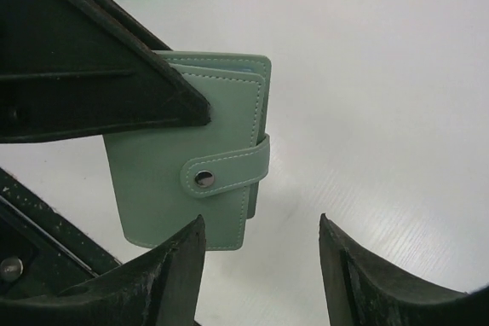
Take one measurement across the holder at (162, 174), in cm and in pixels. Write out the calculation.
Actual span ≈ 8.2 cm
Edge pixels: (105, 147), (269, 153)
Span in pixels = √((269 - 105)² + (153 - 147)²) = 164 px
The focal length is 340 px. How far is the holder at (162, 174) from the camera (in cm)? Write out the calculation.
Distance = focal length × actual span / span in pixels = 340 × 8.2 / 164 = 17.0 cm
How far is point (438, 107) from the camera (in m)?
0.392
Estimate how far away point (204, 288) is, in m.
0.386
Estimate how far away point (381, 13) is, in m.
0.415
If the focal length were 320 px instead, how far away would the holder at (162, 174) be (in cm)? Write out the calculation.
Distance = focal length × actual span / span in pixels = 320 × 8.2 / 164 = 16.0 cm
